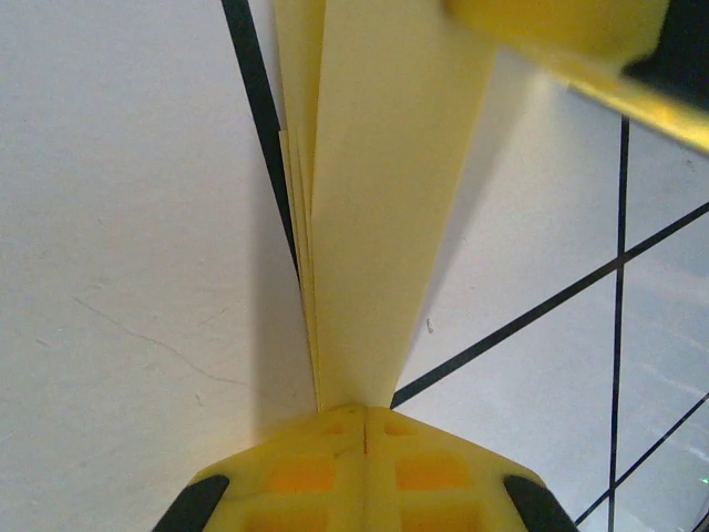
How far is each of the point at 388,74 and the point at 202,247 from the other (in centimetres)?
4.4

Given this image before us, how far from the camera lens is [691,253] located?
6.26 inches

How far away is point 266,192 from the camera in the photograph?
2.83 inches

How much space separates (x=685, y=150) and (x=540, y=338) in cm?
8.0

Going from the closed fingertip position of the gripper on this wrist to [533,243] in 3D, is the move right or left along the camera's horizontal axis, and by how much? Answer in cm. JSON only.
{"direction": "right", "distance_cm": 4.4}

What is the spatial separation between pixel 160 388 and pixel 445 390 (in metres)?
0.066

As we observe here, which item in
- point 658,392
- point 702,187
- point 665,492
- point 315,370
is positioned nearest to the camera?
point 315,370

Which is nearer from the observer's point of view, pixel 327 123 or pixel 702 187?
pixel 327 123

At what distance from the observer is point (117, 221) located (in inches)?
2.43

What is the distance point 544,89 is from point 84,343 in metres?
0.104

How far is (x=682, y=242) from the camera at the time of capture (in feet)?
0.503

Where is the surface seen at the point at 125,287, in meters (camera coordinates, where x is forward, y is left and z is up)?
(0.064, 0.034, -0.003)

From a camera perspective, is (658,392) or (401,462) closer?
(401,462)

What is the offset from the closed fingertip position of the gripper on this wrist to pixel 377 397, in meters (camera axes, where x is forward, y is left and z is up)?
(0.001, -0.004, 0.006)

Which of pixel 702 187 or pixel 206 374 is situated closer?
pixel 206 374

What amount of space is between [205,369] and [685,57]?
0.264 ft

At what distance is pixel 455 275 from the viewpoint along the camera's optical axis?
0.325 feet

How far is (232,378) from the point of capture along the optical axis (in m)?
0.077

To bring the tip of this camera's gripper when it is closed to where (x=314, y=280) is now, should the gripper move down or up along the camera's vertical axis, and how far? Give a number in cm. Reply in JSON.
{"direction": "up", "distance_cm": 3.2}

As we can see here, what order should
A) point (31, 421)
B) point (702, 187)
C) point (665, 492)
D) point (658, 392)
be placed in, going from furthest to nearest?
point (665, 492) > point (658, 392) > point (702, 187) > point (31, 421)

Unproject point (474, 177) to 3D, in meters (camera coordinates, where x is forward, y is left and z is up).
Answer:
(0.095, -0.026, 0.020)

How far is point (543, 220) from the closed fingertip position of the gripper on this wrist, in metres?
0.068

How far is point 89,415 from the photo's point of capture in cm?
6.6

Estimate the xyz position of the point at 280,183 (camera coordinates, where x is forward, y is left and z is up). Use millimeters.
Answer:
(73, 12, 14)

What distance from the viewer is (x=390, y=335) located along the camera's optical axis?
9.3cm

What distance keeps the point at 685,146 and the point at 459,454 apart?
0.429 ft

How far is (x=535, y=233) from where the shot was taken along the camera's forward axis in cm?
11.0
